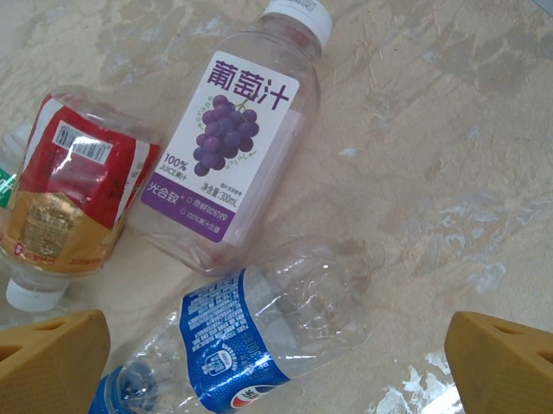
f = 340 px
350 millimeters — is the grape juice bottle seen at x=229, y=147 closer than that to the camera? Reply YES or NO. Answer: YES.
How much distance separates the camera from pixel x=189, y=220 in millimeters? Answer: About 173 millimeters.
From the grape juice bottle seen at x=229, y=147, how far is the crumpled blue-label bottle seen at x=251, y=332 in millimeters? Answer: About 92 millimeters.
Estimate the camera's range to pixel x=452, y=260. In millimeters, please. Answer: About 185 millimeters.
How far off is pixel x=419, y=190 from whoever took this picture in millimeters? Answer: About 194 millimeters.
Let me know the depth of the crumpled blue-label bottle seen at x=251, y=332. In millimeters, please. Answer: About 153 millimeters.
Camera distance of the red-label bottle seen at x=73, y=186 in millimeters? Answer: About 169 millimeters.
